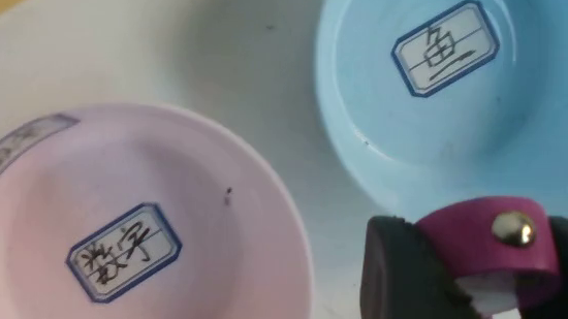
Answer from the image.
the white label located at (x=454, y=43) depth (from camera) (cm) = 23.3
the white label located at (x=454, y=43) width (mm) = 24
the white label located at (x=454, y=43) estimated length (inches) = 1.4
